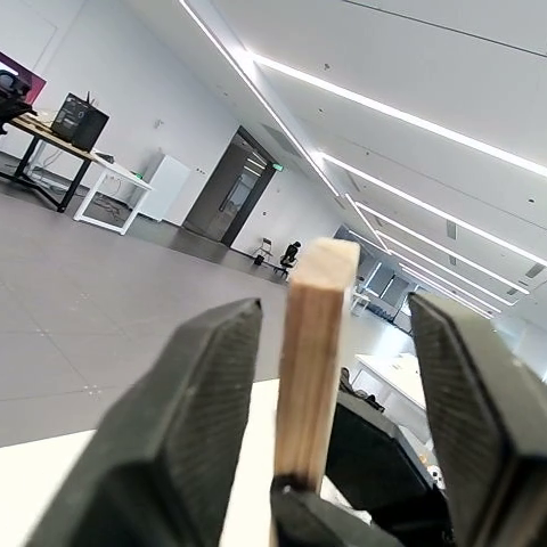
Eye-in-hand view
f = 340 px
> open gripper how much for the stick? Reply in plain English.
Width-wise, the stick comes in at 0.016 meters.
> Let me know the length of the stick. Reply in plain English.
The object referred to as the stick is roughly 0.073 meters long.
